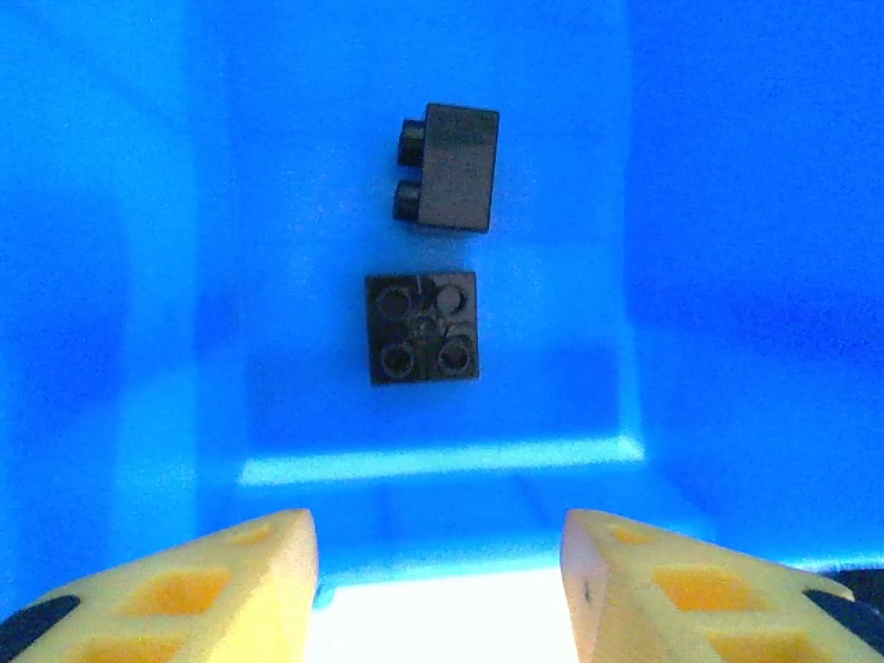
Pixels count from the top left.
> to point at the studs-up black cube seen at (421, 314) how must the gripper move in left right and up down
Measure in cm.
left 0.4 cm, then up 0.9 cm
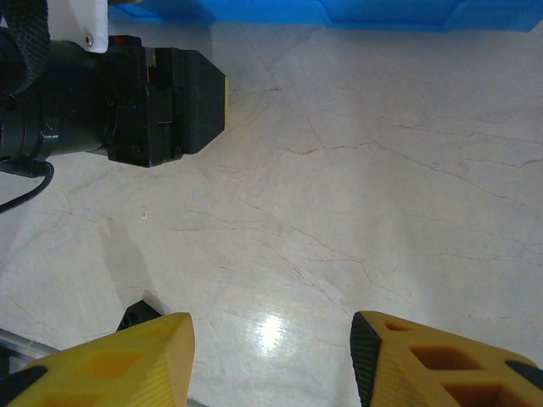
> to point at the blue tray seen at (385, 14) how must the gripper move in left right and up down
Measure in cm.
right 6.9 cm, then up 8.7 cm
